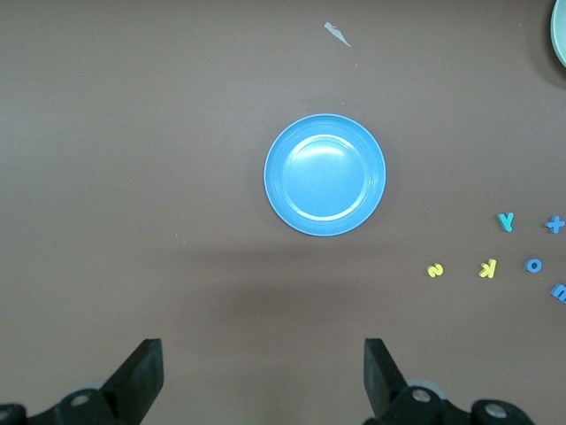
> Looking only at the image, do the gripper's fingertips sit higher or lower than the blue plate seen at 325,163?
lower
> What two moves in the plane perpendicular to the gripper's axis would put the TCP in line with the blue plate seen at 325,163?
right by 2.9 in / up by 4.5 in
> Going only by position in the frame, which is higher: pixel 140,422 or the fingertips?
the fingertips
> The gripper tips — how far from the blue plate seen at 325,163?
approx 17.3 in
